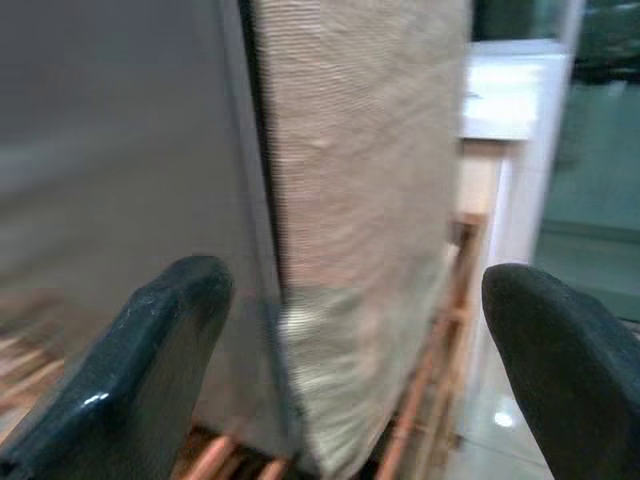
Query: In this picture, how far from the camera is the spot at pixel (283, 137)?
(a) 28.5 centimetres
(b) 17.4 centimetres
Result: b
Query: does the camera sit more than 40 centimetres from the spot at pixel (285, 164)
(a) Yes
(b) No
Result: b
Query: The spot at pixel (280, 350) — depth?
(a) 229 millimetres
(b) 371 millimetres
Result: a
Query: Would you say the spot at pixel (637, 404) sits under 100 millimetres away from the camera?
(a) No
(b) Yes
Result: b
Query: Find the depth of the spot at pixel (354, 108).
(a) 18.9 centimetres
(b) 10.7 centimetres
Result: a
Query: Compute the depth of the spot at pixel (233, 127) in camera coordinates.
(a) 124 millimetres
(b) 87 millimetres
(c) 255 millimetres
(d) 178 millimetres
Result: d
